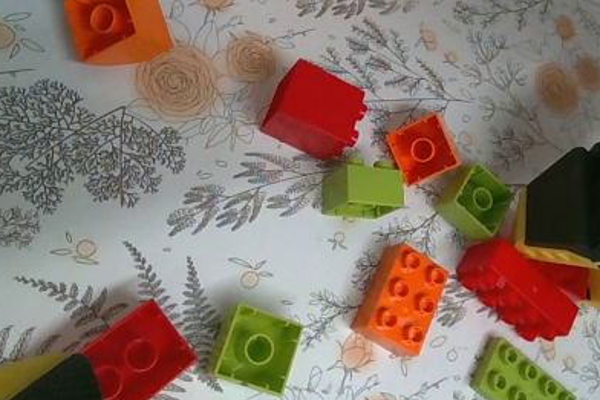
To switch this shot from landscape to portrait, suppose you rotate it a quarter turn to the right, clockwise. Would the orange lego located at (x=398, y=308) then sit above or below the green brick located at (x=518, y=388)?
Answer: Above
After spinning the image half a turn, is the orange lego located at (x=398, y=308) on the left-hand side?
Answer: Yes
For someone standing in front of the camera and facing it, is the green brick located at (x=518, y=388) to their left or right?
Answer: Left
